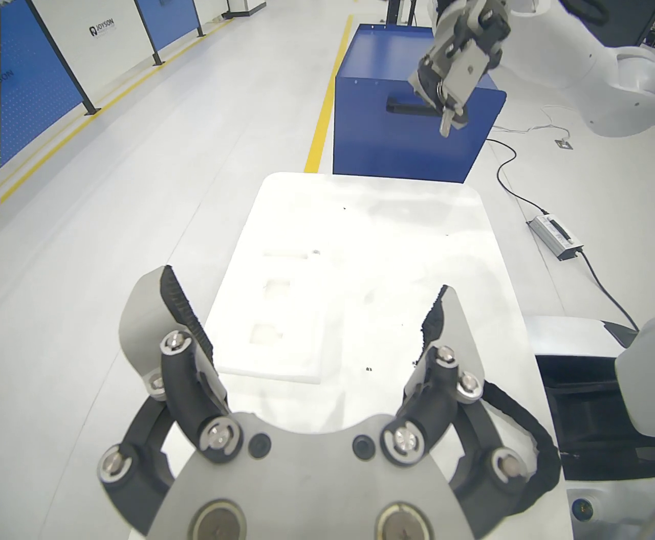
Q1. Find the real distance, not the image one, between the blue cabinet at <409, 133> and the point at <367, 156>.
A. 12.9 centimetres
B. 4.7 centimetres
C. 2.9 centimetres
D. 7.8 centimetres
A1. A

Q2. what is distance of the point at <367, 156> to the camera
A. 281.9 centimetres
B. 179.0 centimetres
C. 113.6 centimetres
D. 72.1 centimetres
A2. D

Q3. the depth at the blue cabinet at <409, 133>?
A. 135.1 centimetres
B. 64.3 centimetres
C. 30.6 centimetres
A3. B

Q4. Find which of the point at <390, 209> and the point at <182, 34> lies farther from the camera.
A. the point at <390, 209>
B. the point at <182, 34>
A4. B

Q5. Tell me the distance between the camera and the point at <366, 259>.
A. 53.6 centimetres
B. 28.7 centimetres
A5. A

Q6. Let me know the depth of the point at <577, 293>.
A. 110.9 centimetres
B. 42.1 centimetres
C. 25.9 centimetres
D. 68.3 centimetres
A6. A

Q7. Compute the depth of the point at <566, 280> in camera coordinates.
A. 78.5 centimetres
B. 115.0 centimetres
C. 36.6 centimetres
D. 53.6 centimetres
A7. B

